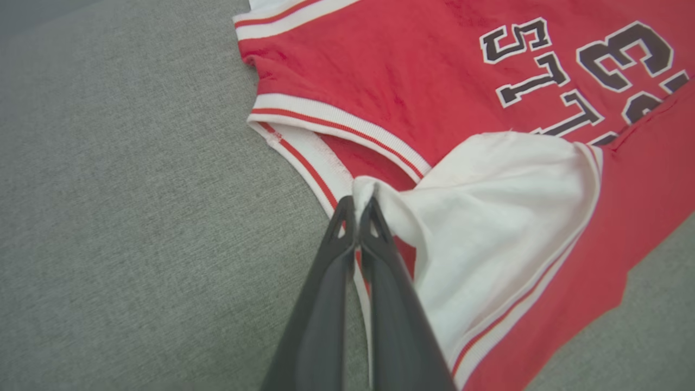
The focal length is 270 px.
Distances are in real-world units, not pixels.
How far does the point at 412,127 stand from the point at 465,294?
9.1 cm

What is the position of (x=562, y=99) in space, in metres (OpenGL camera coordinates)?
(0.138, 0.055, -0.164)

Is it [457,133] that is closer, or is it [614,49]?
[457,133]

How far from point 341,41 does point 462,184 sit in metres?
0.12

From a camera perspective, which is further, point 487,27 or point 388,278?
point 487,27

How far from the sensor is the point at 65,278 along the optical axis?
4.98 inches

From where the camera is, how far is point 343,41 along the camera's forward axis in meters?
0.17

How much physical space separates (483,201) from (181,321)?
0.505ft

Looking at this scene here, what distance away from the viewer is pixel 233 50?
0.17 meters

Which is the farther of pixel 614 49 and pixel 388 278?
pixel 614 49

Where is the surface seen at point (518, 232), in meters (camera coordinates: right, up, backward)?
(0.082, -0.022, -0.125)

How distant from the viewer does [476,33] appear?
0.567 feet

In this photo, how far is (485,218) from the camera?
0.12m

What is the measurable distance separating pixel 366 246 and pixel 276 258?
70 millimetres

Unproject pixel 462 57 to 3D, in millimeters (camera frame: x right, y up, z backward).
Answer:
(74, 82, -168)

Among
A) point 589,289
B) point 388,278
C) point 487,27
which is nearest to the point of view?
point 388,278

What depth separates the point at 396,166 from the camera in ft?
0.48

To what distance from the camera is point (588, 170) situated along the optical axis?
13.2 centimetres

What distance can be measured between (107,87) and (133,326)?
14.6 cm

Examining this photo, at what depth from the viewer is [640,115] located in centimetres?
16.6

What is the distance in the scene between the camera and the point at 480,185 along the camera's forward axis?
0.12m

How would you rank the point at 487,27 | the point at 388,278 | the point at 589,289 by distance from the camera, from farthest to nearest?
the point at 487,27 > the point at 589,289 > the point at 388,278

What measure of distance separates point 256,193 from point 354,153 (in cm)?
5.8
